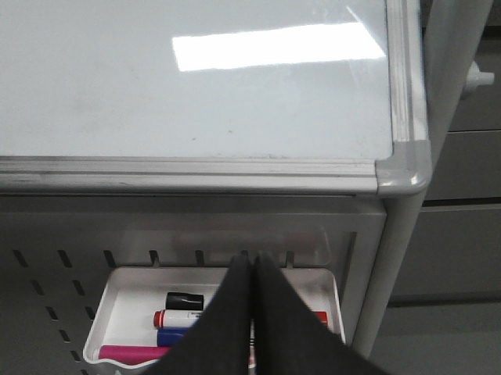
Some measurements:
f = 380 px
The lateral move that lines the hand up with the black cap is 59 mm left.
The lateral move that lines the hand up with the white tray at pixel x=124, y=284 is 114 mm left.
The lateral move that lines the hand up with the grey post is 119 mm right.
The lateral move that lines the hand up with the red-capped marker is 62 mm left.
